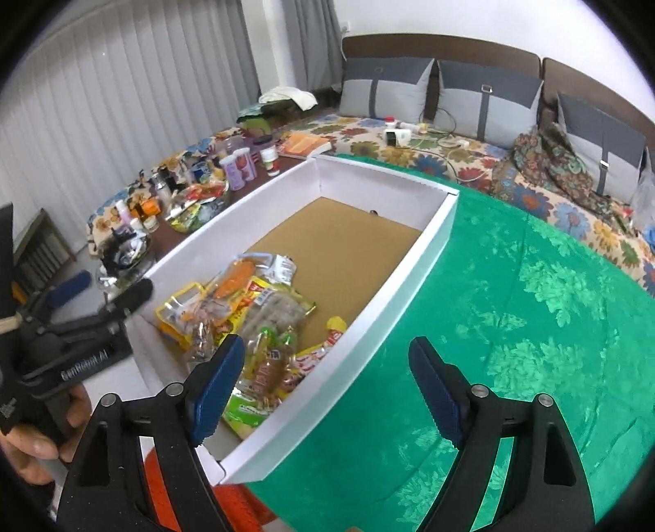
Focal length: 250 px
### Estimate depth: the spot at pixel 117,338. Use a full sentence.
The spot at pixel 117,338 appears at a camera distance of 105 millimeters.

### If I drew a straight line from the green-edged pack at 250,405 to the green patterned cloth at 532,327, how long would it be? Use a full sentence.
As the crow flies, the green-edged pack at 250,405 to the green patterned cloth at 532,327 is 399 millimeters.

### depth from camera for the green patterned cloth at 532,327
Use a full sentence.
Looking through the camera, the green patterned cloth at 532,327 is about 275 millimeters away.

